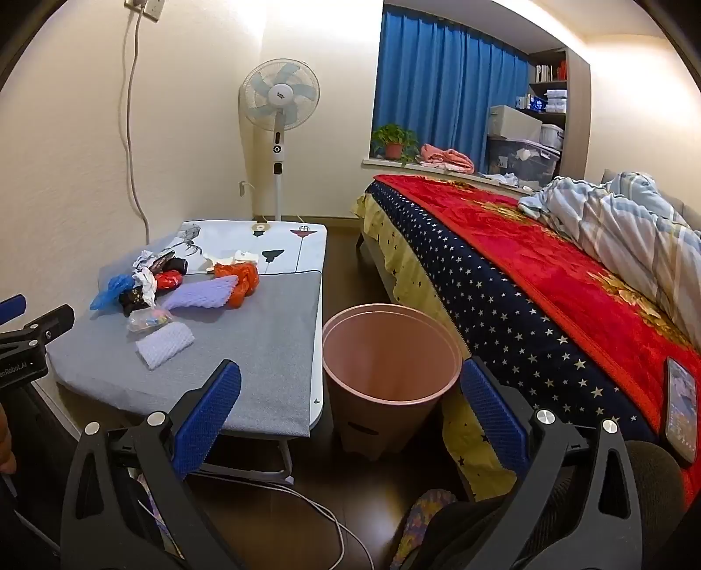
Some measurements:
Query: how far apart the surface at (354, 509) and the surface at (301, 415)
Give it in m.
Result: The distance is about 0.334m.
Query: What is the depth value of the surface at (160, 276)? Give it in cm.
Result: 44.0cm or so.
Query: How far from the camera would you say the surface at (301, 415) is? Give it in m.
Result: The surface at (301, 415) sits about 0.264m away.
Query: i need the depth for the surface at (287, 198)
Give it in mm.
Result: The camera is 1732mm from the surface at (287, 198).
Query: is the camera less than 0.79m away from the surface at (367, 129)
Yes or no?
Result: no
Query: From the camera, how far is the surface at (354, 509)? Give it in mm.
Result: I'd estimate 398mm.
